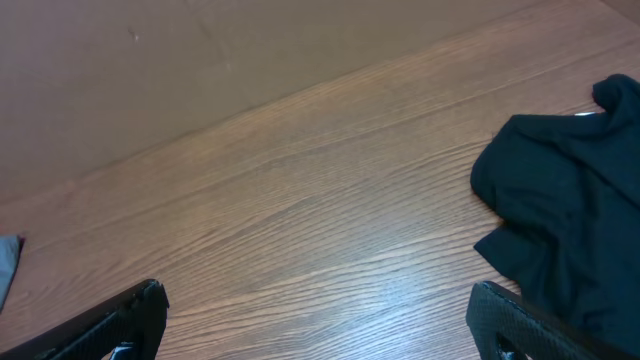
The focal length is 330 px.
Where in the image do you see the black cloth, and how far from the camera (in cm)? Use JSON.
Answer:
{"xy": [560, 220], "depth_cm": 38.1}

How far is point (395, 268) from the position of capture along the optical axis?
1.400 feet

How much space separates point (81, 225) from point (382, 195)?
0.59m

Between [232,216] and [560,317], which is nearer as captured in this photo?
[560,317]

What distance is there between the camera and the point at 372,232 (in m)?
0.46

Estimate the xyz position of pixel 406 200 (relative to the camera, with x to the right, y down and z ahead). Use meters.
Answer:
(0.131, 0.032, 0.475)

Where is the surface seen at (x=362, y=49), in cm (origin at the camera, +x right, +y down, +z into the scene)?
(8.7, -24.8, 62.3)

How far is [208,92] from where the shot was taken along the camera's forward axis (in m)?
0.62

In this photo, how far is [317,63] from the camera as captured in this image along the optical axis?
2.052 ft

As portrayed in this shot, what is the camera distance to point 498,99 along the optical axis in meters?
0.52

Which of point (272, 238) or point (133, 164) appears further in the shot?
point (133, 164)

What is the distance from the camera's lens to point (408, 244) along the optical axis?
43.9 centimetres

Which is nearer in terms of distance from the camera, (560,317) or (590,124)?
(560,317)

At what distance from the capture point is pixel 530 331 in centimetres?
6.9

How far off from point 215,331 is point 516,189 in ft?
1.47

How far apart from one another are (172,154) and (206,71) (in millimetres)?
196

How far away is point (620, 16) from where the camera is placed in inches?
21.52

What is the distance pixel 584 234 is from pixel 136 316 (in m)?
0.46
